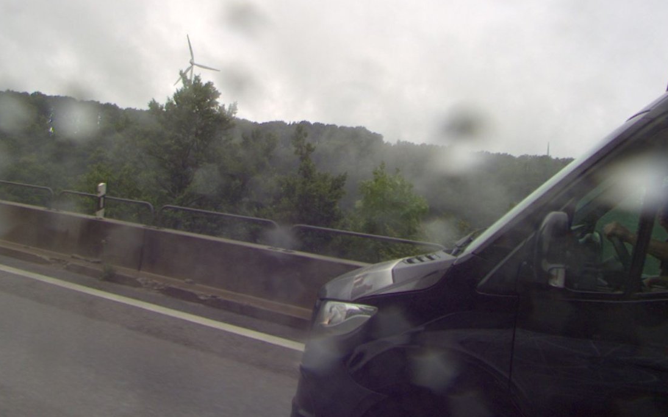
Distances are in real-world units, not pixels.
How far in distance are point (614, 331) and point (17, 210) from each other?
11.2 meters

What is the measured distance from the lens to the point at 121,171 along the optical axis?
1756 centimetres

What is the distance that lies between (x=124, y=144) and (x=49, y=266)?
523 inches

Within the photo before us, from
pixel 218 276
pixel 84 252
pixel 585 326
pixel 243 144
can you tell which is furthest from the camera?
pixel 243 144

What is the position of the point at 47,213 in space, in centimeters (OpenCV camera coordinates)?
(-533, 9, 1064)

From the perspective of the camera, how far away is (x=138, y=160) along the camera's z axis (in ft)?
69.0

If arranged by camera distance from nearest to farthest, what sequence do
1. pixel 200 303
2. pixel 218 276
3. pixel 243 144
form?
pixel 200 303, pixel 218 276, pixel 243 144

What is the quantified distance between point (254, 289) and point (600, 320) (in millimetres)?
6590

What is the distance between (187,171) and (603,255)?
19182 mm

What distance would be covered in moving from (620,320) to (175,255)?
306 inches

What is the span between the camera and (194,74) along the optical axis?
21.6 m

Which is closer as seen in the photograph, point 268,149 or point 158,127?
point 158,127

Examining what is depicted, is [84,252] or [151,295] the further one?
[84,252]

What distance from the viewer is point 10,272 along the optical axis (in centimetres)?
840

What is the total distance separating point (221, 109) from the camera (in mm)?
20675

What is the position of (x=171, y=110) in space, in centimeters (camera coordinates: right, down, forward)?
(-602, -351, 2163)

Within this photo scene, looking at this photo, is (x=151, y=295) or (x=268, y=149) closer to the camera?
(x=151, y=295)

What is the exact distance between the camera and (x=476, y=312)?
2.72 m

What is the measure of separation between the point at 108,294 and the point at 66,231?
313cm

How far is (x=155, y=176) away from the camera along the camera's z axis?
19.9 meters

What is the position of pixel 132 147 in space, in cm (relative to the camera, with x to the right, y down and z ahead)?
(-726, -210, 2087)

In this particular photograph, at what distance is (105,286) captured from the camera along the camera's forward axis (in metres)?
8.69

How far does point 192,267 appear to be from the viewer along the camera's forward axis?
9.17m
